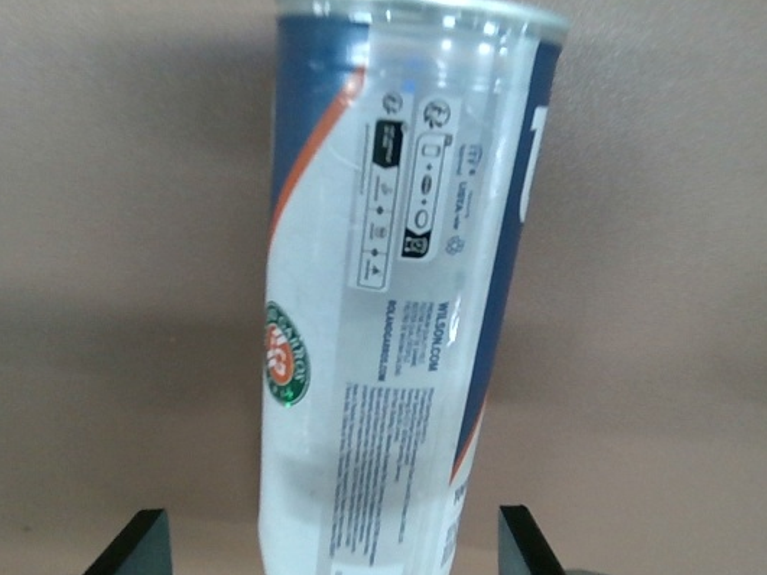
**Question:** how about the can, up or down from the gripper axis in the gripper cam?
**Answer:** Up

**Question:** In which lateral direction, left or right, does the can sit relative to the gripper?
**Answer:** Right

